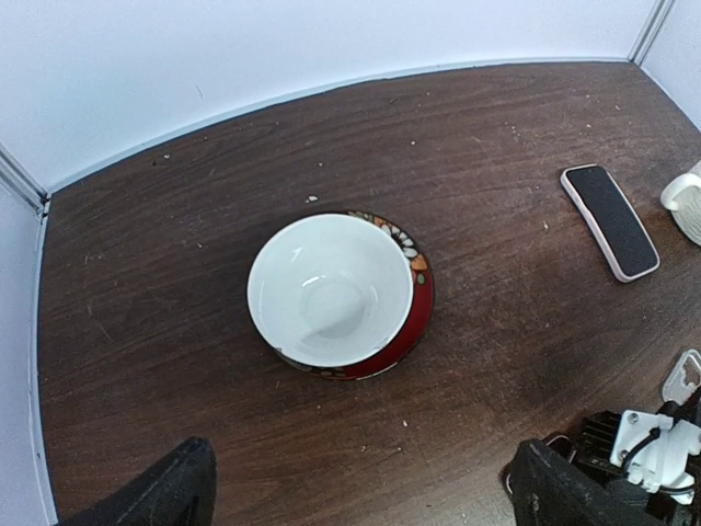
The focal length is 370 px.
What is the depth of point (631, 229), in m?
0.35
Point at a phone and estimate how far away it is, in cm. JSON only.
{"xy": [615, 224], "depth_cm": 35.0}
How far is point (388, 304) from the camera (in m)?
0.27
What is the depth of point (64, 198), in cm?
39.5
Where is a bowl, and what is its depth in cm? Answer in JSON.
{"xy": [330, 279], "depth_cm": 30.3}
